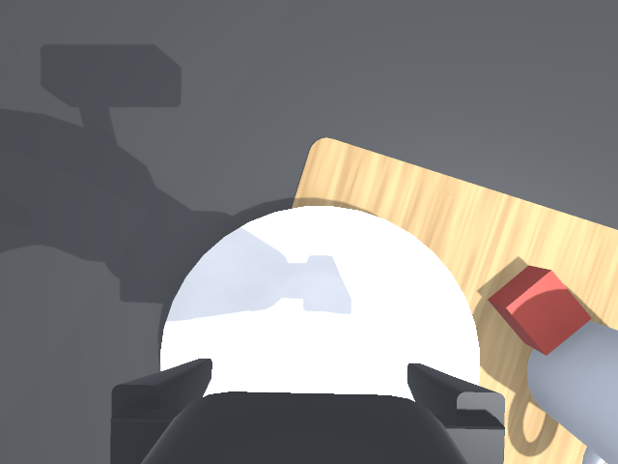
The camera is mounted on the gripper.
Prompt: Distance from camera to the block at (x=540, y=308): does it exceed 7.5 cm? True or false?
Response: true

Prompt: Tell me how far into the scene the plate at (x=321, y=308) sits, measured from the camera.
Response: 19.7 cm

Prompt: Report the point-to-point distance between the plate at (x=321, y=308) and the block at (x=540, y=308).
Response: 14.1 cm

